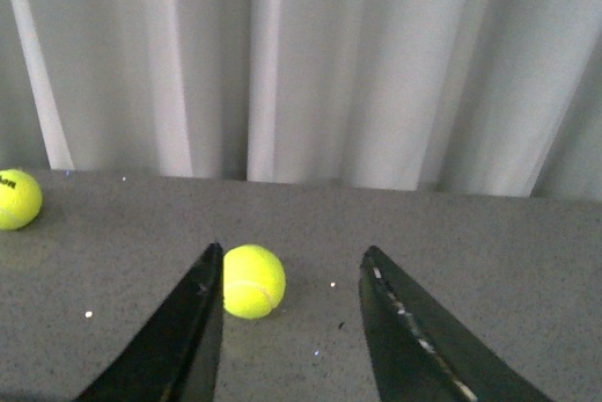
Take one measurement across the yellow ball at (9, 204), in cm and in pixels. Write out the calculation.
Actual span ~ 6.7 cm
Endpoints: (9, 169), (9, 228)
Span in the image = 228 - 169 = 59 px
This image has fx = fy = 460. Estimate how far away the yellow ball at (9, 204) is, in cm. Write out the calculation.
Depth = focal length * actual span / span in the image = 460 * 6.7 / 59 = 52.2 cm
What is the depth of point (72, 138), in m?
0.612
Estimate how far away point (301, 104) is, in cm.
57.7
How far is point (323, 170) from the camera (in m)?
0.653
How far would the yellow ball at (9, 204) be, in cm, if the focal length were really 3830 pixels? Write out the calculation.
Depth = focal length * actual span / span in the image = 3830 * 6.7 / 59 = 434.9 cm
